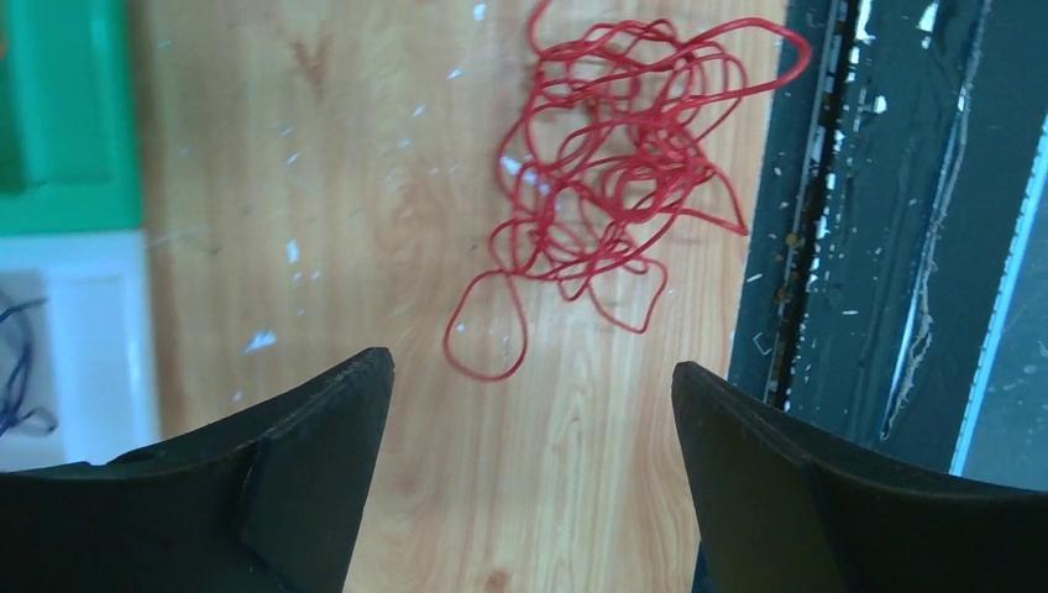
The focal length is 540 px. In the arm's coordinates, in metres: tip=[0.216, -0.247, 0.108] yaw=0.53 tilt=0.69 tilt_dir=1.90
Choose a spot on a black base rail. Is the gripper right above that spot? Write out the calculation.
Black base rail: at (842, 246)
Spot straight below the gripper: (499, 299)
Offset right in the picture ≈ 0.179 m
Offset up in the picture ≈ 0.025 m
Picture right, in the arm's axes = (cos(yaw), sin(yaw)) = (cos(0.53), sin(0.53)) = (0.863, 0.506)
Picture up, in the arm's axes = (-sin(yaw), cos(yaw)) = (-0.506, 0.863)
Move = offset right × picture right + offset up × picture up = 0.179 × (0.863, 0.506) + 0.025 × (-0.506, 0.863) = (0.142, 0.112) m
Target = tip + move = (0.216, -0.247) + (0.142, 0.112) = (0.358, -0.135) m
Length of the move = √(0.142² + 0.112²) = 0.181 m
Lined up (within 0.02 m)? 0.181 ≥ 0.02, so no
